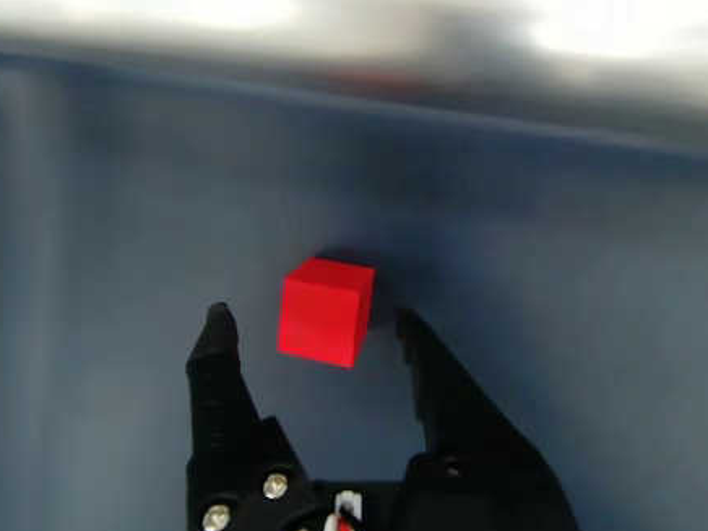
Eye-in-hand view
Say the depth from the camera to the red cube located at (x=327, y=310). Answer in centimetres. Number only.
13.3
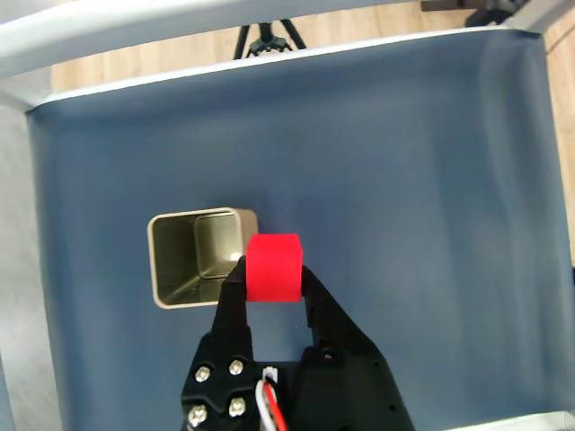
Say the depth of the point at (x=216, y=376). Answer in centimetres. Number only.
7.4
